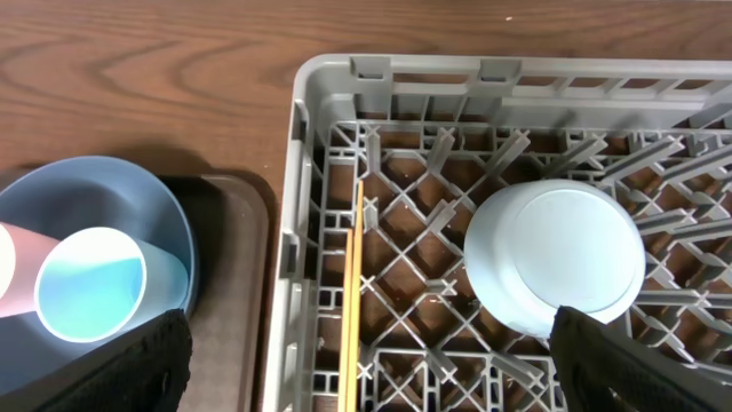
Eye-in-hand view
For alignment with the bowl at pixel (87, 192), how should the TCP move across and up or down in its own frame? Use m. 0.260 m to the left, 0.062 m down.
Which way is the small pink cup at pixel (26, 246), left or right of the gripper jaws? Left.
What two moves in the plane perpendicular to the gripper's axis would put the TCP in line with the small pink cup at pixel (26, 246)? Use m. 0.247 m to the left, 0.069 m down.
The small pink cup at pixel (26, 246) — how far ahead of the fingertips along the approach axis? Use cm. Roughly 15.9 cm.
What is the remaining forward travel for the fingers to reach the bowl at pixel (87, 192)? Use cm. Roughly 24.4 cm.
